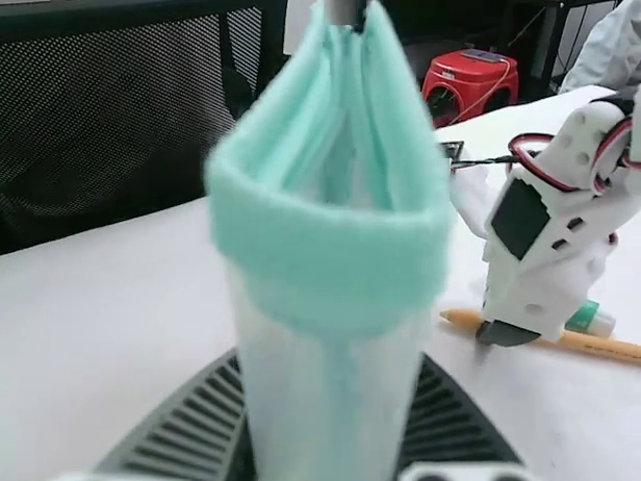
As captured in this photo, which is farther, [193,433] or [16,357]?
[16,357]

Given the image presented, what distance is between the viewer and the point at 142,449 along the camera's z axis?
11.2cm

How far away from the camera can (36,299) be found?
345 millimetres

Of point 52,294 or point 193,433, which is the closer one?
point 193,433

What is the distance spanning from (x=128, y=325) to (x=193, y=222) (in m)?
0.110

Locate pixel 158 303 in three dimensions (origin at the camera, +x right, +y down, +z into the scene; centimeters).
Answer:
(-11.3, 4.4, 32.7)

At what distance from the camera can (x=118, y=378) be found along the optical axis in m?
0.282

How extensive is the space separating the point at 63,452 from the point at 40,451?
0.015 metres

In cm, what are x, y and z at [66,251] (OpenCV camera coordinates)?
(-20.8, 0.9, 38.4)

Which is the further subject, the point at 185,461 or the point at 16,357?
the point at 16,357

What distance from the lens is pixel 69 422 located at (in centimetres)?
26.3

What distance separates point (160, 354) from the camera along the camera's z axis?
292 mm

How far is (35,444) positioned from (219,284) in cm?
14.0

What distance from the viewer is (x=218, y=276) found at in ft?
1.120

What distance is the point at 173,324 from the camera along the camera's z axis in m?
0.310

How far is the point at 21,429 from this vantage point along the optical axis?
0.864 feet

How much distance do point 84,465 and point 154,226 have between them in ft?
0.661
